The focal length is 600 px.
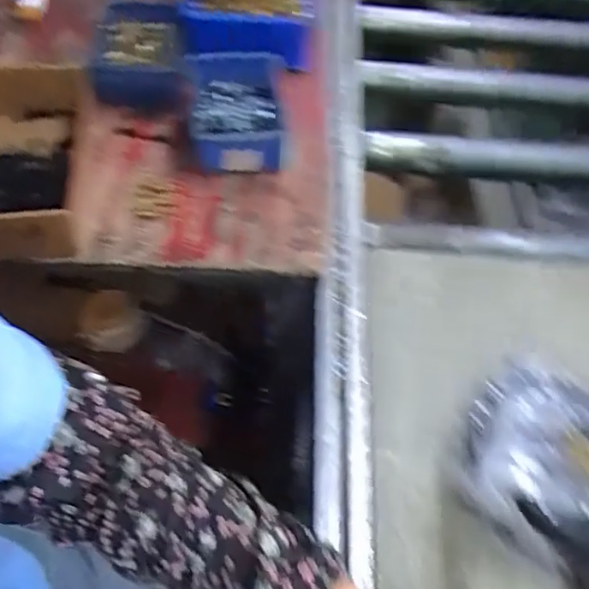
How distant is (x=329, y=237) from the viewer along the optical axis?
22.83 inches

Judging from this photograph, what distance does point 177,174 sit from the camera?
0.615 metres

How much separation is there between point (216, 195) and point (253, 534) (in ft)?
1.157

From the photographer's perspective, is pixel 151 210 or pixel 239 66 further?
pixel 239 66

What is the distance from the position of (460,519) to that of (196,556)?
0.197 m

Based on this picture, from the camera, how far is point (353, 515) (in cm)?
44.7

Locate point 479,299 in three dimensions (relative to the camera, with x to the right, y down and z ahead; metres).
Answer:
(0.170, 0.004, 0.555)

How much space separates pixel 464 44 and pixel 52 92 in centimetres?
64.6

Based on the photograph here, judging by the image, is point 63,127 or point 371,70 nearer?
point 63,127

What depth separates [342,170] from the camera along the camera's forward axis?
2.235 ft

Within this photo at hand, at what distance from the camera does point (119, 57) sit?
676 millimetres

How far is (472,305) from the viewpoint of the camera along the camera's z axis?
0.555 m

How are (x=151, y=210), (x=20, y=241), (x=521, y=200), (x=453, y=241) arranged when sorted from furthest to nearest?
1. (x=521, y=200)
2. (x=453, y=241)
3. (x=151, y=210)
4. (x=20, y=241)

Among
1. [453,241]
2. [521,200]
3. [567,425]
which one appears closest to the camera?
[567,425]

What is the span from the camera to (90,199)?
21.95 inches

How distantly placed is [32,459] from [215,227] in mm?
297

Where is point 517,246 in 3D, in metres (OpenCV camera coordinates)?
(0.232, -0.049, 0.628)

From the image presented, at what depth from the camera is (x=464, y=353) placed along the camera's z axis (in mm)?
518

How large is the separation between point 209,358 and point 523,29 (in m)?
0.711

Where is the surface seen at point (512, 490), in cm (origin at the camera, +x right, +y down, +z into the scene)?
(13.4, 12.1, 37.1)

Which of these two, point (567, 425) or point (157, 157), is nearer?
point (567, 425)

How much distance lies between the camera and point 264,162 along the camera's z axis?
0.594 meters

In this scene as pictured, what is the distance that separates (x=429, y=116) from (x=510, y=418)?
0.612m
